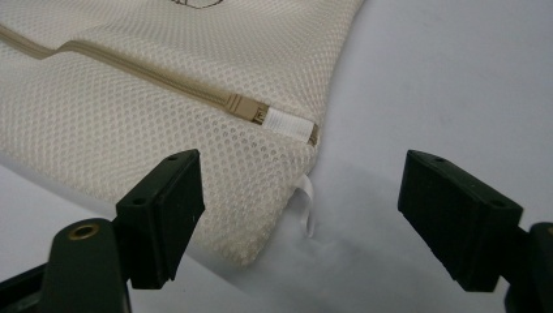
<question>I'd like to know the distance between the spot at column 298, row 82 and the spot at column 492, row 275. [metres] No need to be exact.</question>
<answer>0.13 metres</answer>
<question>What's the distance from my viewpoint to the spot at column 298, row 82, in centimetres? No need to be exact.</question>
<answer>The spot at column 298, row 82 sits about 16 centimetres away.</answer>
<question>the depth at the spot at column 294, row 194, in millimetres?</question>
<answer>Somewhere near 137 millimetres.</answer>
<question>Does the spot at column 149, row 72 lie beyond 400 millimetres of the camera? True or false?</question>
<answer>false</answer>
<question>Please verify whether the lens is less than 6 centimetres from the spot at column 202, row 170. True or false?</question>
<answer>false</answer>
